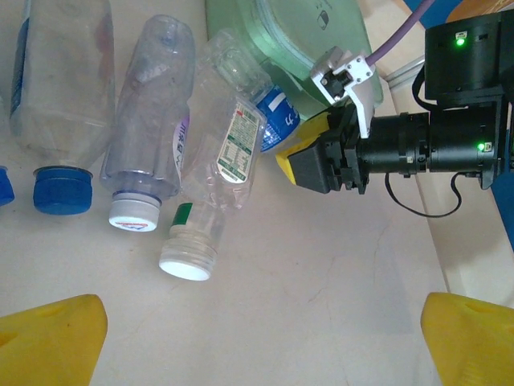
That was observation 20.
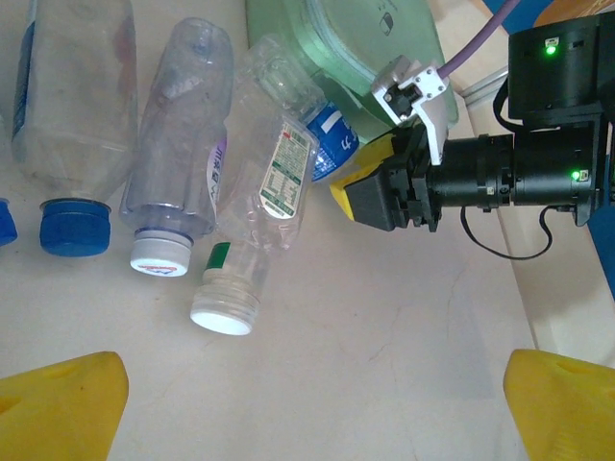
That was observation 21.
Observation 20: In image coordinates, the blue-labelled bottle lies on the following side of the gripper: left.
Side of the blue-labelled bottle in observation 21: left.
